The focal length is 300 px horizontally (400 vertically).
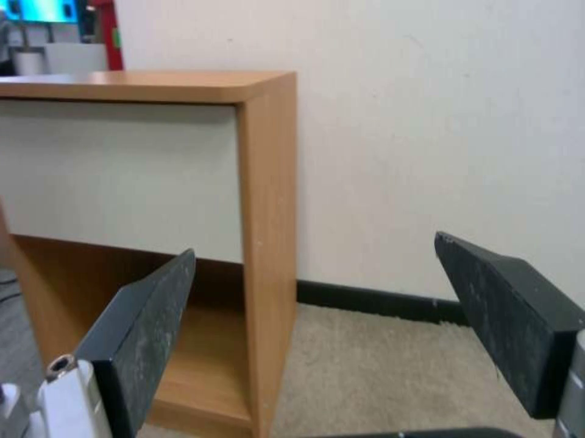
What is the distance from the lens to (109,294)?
637 millimetres

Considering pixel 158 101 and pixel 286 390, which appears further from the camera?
pixel 286 390

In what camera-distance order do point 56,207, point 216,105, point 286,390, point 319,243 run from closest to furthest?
point 216,105
point 56,207
point 286,390
point 319,243

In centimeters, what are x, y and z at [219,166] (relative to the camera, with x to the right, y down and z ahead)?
(-8.6, -4.6, 34.7)

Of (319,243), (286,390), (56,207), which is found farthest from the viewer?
(319,243)

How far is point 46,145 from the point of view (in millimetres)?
381

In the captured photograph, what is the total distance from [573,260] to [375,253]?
1.364 ft

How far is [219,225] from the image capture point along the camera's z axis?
0.371 m

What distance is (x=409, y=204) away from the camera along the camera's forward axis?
66.7 centimetres

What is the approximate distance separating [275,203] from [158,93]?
8.66 inches

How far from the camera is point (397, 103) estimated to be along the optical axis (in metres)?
0.610

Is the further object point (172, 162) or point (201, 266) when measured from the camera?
point (201, 266)

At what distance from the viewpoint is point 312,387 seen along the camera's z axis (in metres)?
0.601

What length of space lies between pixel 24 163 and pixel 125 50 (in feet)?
1.239

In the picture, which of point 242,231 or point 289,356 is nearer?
point 242,231

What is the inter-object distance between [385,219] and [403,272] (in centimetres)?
11.5

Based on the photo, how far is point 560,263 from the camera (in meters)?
0.639

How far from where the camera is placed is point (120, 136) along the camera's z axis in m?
0.357

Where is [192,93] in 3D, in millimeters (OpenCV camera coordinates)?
(-103, -97, 304)

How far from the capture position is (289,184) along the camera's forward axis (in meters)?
0.592

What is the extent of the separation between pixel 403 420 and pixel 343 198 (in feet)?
1.181

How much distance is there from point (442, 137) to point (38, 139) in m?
0.686

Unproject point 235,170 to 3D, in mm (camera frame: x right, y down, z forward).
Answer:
(-66, -43, 345)
